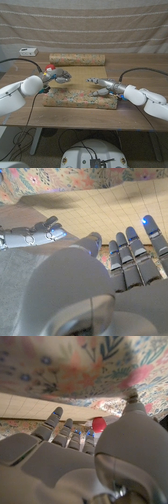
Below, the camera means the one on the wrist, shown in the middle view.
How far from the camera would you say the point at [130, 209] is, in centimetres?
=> 26.1 cm.
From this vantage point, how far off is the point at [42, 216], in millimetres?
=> 426 mm from the camera.
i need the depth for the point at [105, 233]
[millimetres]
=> Roughly 412 mm.
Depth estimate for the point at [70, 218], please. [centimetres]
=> Approximately 38.2 cm.
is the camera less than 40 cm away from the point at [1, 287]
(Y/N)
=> N
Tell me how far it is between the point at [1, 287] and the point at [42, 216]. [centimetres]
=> Close to 64.5 cm.
